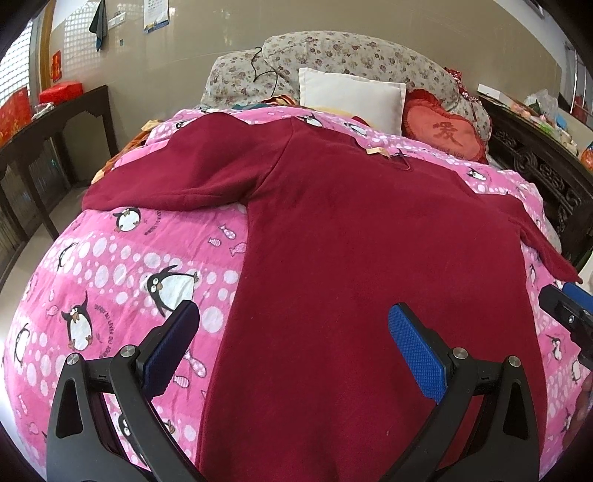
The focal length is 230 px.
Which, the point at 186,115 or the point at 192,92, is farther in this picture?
the point at 192,92

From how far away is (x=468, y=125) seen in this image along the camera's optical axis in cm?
64.3

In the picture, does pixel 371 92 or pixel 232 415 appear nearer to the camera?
pixel 232 415

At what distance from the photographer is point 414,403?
0.120 m

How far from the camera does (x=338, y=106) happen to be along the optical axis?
65.6cm

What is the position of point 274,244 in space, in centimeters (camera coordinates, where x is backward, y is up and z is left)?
(-21.9, -0.3, 1.8)

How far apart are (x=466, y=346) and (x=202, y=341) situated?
0.758 feet

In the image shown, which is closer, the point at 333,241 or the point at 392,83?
the point at 333,241

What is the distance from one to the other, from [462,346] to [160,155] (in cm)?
44.6

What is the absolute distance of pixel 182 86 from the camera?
97.0cm

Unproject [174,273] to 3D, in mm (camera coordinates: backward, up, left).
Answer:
(-193, -30, 112)

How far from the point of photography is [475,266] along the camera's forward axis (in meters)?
0.197

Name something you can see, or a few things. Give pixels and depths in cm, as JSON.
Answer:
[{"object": "pink penguin quilt", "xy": [111, 259], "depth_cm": 18.1}, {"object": "dark red long-sleeved sweater", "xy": [352, 259], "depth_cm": 21.2}]

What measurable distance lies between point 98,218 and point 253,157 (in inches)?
9.10

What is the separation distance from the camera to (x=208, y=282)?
0.640ft

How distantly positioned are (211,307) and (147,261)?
0.274 ft

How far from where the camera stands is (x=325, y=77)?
0.671 meters

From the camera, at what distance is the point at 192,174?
24.6 cm
